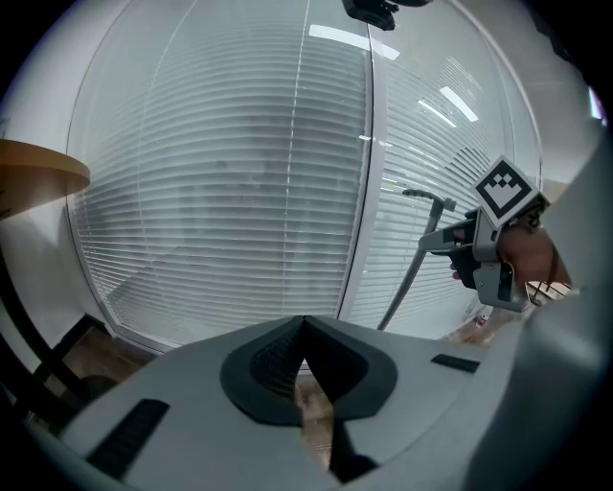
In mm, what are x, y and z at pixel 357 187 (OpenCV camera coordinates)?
(108, -124, 288)

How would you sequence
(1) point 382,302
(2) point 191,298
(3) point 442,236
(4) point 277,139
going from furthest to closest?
(1) point 382,302 > (2) point 191,298 > (4) point 277,139 > (3) point 442,236

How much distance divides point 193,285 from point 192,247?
0.364 feet

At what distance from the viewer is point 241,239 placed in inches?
11.71

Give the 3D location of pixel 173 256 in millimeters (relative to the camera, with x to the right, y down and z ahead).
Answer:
(-334, 28, 288)

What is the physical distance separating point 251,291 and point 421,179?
52.5cm

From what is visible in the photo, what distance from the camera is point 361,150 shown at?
260mm

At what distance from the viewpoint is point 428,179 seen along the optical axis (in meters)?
0.298

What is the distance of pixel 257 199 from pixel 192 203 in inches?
5.79

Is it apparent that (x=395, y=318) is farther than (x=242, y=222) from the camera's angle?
Yes

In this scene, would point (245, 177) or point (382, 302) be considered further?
point (382, 302)

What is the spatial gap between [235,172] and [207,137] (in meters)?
0.098

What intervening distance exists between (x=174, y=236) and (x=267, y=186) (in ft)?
0.832

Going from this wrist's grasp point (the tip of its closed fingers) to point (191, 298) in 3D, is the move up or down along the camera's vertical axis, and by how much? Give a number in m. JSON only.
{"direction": "down", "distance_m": 0.100}

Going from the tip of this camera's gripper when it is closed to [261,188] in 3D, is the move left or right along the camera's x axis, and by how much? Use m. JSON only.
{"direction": "left", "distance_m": 0.098}

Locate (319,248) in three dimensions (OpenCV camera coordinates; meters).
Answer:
(0.028, 0.008, 0.327)

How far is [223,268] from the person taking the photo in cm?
31.5

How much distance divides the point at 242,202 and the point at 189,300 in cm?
33.2

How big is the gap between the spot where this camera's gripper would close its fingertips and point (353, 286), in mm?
283

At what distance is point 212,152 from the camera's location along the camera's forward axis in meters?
0.227

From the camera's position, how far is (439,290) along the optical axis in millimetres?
453

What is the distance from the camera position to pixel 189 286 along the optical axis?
0.321 meters

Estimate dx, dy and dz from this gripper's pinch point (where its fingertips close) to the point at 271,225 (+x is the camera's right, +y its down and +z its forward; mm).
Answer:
(-82, -94, 186)

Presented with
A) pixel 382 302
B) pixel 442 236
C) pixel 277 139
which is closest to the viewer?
pixel 442 236

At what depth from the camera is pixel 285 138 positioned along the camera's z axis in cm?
23.9

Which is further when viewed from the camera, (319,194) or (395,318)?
(395,318)

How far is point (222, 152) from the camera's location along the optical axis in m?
0.231
